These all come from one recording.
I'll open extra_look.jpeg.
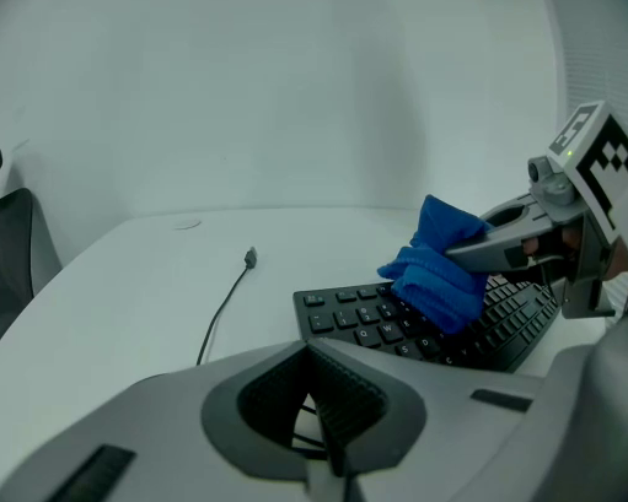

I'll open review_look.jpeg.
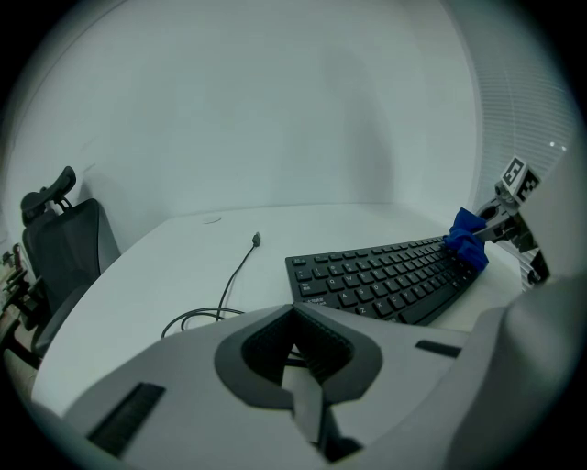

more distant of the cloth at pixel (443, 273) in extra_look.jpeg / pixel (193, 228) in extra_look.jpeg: Pixel (193, 228) in extra_look.jpeg
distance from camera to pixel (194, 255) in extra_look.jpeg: 0.228 m
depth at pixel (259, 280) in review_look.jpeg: 0.171 m
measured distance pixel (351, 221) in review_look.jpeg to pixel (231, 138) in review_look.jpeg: 0.430 m
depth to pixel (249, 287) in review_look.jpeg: 0.159 m
